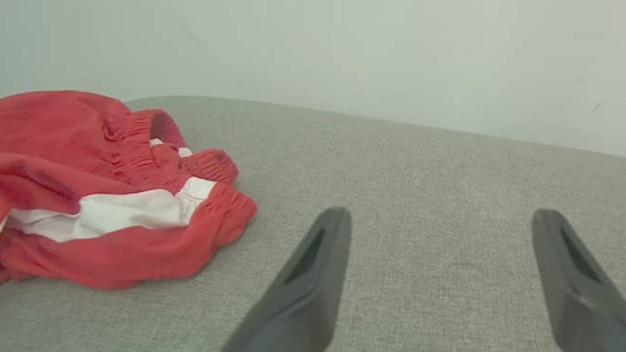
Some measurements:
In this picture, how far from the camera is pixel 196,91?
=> 0.746m.
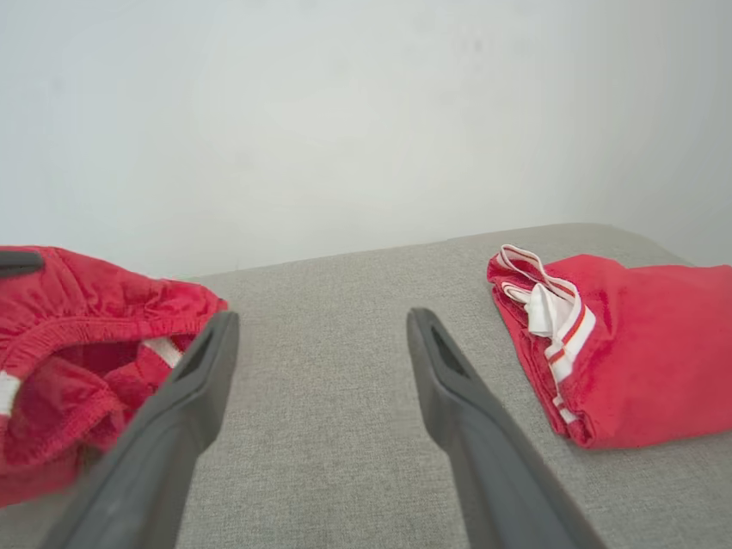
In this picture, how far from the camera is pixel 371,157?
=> 0.641m.
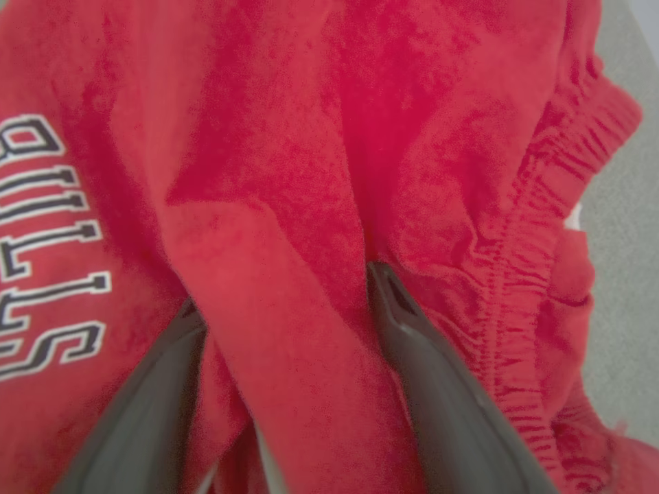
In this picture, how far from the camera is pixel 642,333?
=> 0.121m.
